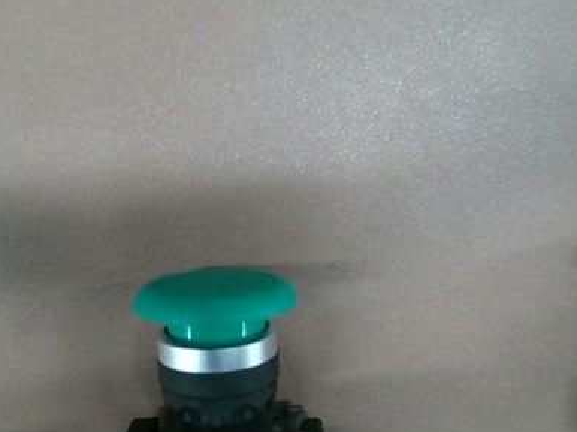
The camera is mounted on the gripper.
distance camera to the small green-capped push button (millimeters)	129
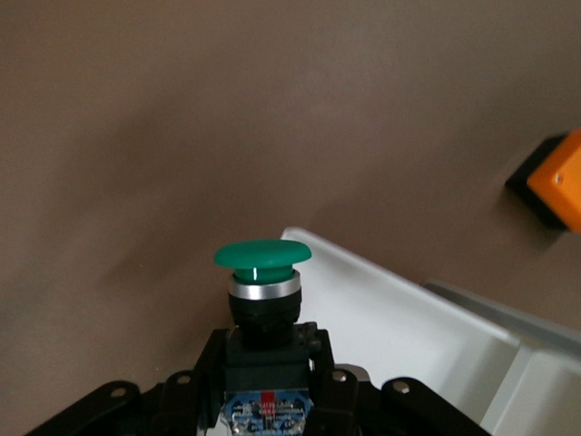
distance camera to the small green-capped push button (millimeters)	132
